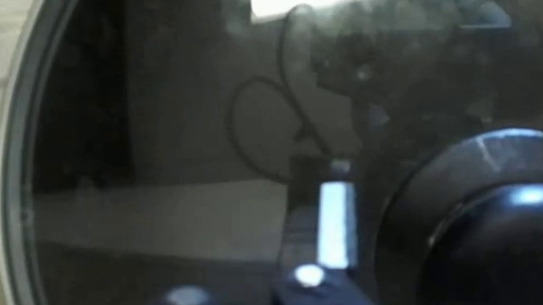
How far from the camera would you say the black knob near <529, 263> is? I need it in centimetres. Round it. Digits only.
14

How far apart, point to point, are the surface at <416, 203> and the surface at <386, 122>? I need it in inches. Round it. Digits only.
1

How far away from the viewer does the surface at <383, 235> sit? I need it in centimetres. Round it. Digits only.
16

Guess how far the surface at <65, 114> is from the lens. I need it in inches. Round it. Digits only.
8

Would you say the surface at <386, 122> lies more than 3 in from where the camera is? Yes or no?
Yes

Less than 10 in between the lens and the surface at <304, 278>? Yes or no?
Yes

